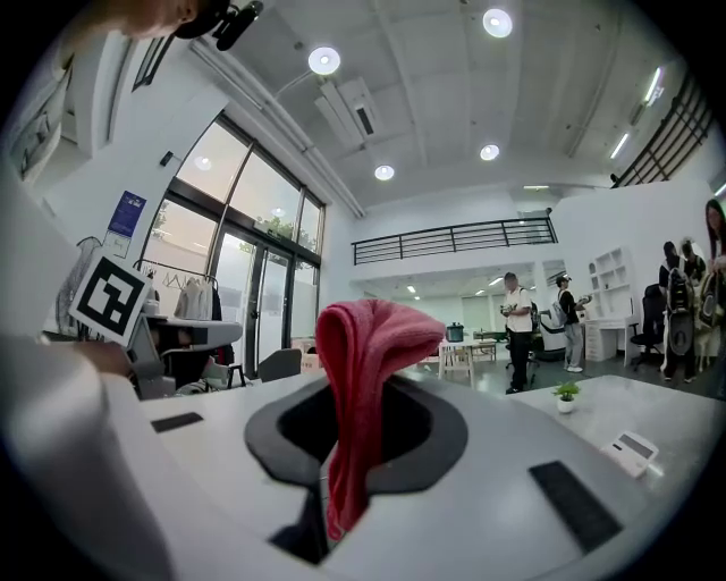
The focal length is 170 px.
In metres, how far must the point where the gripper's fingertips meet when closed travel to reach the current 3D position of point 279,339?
3.476

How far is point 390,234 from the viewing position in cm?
478.7

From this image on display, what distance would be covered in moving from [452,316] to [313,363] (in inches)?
172.25

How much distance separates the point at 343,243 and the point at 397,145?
299.5cm

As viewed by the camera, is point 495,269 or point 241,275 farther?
point 495,269

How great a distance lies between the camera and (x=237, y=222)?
7.747 ft

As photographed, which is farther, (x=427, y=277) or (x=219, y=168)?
(x=427, y=277)

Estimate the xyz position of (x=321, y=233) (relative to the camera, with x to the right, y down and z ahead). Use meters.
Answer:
(-1.071, -1.326, 4.460)

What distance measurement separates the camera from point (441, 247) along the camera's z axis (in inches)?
163.50

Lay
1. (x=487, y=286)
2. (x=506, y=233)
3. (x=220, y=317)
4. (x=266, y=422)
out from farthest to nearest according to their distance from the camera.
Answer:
(x=487, y=286) → (x=506, y=233) → (x=220, y=317) → (x=266, y=422)

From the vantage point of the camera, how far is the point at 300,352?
1500 millimetres

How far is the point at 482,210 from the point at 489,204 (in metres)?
0.303

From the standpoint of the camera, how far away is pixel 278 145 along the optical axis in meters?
2.704

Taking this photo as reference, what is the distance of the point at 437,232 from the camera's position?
4.284 metres

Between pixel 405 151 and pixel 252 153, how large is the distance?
362.1 centimetres

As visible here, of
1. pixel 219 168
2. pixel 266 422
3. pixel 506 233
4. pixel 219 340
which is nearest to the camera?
pixel 266 422

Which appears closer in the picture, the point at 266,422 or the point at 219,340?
the point at 266,422

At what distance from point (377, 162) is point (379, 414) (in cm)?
526.3

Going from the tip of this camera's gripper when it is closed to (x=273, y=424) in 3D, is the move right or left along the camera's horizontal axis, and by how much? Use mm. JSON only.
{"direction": "left", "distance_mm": 24}

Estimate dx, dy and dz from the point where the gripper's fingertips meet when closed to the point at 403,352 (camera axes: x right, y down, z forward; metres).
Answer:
(0.030, -0.015, -0.018)

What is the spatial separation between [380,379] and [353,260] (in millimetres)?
5151

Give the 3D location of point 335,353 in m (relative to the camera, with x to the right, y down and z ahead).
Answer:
(-0.013, 0.037, 0.084)

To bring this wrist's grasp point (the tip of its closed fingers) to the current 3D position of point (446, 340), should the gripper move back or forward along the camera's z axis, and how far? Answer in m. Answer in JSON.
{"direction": "forward", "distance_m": 2.187}

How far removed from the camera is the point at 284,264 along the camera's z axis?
3.316 meters

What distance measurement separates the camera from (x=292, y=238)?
3526 mm

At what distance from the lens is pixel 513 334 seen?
1.962 m

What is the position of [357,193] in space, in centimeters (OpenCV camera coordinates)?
(-10.9, -284.7, 512.8)
